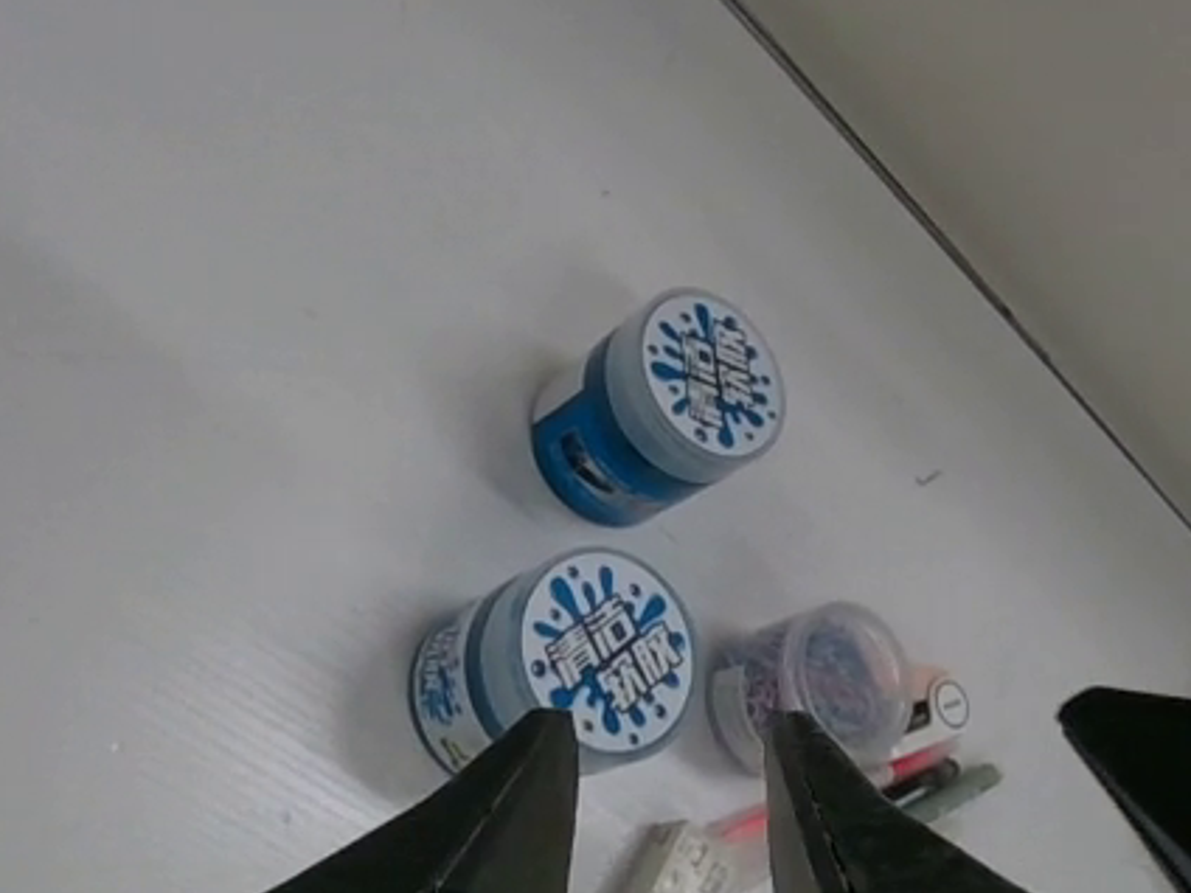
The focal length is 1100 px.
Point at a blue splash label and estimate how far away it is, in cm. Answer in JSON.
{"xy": [605, 630], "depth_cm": 31.6}
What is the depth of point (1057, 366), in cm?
67.4
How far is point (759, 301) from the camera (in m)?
0.50
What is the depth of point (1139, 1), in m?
0.50
